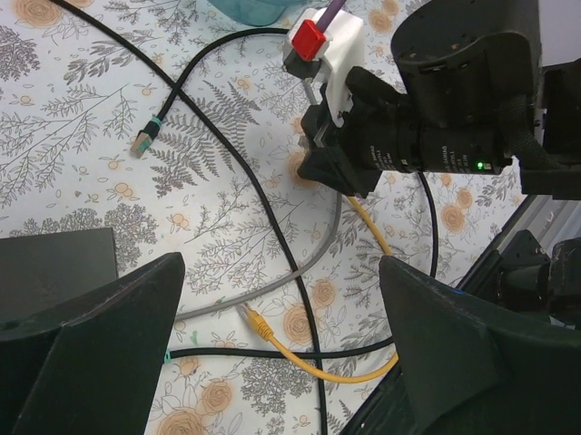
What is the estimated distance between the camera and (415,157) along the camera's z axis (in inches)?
10.49

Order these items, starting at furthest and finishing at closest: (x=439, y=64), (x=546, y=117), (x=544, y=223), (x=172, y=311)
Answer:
(x=544, y=223) → (x=546, y=117) → (x=439, y=64) → (x=172, y=311)

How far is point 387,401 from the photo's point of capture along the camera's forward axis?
1.255ft

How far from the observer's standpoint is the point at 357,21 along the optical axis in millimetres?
248

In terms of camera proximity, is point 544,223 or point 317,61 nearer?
point 317,61

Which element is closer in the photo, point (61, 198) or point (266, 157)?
point (61, 198)

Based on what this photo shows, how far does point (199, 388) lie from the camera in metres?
0.321

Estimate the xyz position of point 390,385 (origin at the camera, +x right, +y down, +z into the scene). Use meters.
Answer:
(0.118, 0.181, 0.388)

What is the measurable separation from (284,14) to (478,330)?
0.480 m

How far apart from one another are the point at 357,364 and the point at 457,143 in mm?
252

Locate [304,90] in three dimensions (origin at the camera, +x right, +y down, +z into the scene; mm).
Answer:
(26, -162, 439)

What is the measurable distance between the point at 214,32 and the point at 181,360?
360mm

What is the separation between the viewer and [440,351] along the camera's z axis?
0.091 meters

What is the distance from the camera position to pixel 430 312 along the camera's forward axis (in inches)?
3.84

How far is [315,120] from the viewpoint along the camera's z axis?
284mm

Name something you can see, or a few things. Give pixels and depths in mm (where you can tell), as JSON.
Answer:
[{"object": "grey cable", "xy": [267, 289]}, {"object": "green-tipped plug", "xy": [141, 142], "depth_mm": 342}]

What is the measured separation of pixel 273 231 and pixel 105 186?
0.557ft

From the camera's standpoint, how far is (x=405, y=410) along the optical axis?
1.273ft
